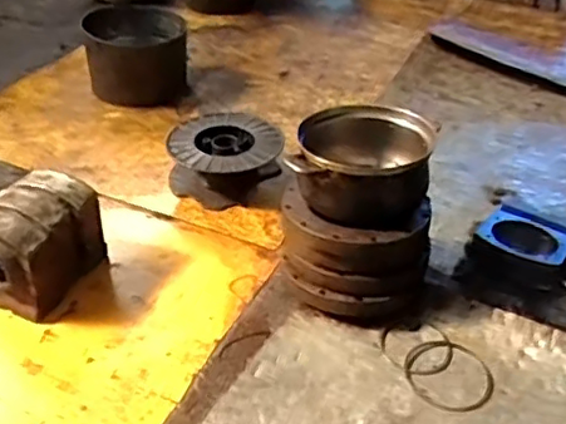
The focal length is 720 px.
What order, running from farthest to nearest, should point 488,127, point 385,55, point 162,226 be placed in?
point 385,55 > point 488,127 > point 162,226

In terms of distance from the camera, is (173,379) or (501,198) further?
(501,198)

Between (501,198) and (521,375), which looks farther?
(501,198)

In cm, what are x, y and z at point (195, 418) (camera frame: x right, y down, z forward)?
(-13.2, 30.8, 106.4)

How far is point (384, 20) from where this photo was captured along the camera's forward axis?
88.32 inches

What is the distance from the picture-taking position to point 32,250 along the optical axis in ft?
3.904

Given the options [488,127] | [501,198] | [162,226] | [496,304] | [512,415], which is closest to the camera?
[512,415]

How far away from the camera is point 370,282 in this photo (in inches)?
47.71

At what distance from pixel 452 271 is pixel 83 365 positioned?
0.709m

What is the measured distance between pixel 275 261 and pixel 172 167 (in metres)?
0.353

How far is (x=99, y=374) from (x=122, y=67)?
0.918 meters

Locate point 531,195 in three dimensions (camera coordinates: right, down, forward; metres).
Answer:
(0.531, -0.036, 1.602)

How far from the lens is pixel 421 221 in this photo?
1.248 meters

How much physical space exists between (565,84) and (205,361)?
1.290 metres

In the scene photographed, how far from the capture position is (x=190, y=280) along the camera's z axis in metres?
1.339

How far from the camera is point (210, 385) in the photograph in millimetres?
1117

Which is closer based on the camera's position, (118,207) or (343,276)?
(343,276)

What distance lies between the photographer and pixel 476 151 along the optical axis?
169.2 cm

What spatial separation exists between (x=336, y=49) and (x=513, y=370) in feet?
3.830

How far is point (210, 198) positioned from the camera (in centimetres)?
155.2

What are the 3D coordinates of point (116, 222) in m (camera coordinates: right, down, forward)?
(-0.347, 0.022, 1.474)

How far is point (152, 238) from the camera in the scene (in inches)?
56.28

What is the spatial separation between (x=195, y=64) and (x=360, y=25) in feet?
1.739
